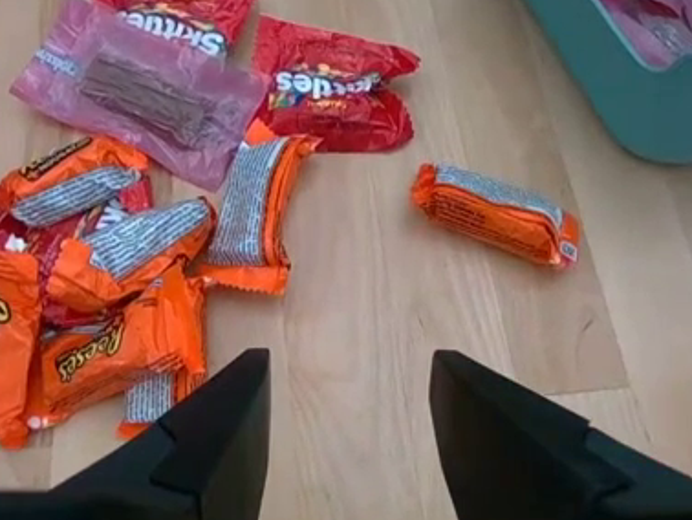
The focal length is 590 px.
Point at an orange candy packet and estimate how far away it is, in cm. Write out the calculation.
Pixel: (141, 343)
Edge pixels: (32, 377), (198, 314)
Apparent span = √((198 - 32)² + (377 - 314)²) = 178 px
Physical span ≈ 7.0 cm
Depth = focal length × physical span / apparent span = 590 × 7.0 / 178 = 23.2 cm
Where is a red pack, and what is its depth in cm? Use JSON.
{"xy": [334, 103], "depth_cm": 27.4}
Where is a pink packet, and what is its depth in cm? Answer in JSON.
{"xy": [130, 86], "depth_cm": 28.2}
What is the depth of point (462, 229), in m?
0.258
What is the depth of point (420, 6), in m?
0.319
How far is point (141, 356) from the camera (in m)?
0.212
